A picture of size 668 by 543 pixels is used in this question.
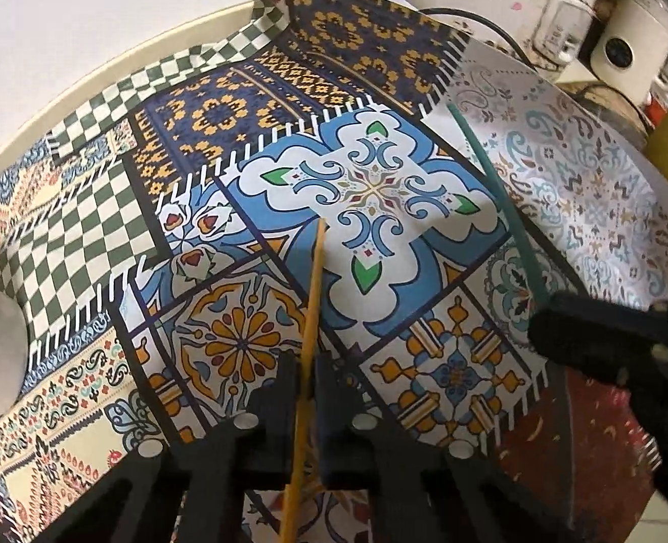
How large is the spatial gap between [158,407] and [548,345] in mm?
155

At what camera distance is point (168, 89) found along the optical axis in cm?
20.7

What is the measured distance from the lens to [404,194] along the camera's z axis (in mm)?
167

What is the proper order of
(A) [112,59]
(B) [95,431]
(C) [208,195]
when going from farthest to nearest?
(A) [112,59] → (C) [208,195] → (B) [95,431]

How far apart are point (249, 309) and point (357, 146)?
118mm

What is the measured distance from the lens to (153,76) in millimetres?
207

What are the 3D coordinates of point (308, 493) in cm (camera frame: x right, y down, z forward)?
(-0.8, 8.9, 10.2)

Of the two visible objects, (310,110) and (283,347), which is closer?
(283,347)

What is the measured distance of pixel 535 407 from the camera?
119 mm

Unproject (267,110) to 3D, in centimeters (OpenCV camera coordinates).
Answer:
(-4.4, -11.2, 19.2)

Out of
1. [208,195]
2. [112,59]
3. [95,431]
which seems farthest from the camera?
[112,59]

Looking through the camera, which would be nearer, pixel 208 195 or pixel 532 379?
pixel 532 379

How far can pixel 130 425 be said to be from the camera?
4.19 inches

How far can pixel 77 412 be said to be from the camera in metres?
0.104

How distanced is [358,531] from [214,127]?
0.245 meters

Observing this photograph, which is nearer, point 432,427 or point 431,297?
point 432,427

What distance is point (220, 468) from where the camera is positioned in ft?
0.180

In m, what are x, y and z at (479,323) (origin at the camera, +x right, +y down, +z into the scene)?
(0.070, 0.024, 0.137)

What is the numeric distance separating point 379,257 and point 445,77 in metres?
0.136

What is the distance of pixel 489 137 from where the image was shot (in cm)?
18.2

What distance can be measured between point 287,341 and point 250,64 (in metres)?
0.244

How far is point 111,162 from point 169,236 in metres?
0.097

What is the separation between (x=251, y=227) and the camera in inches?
5.95
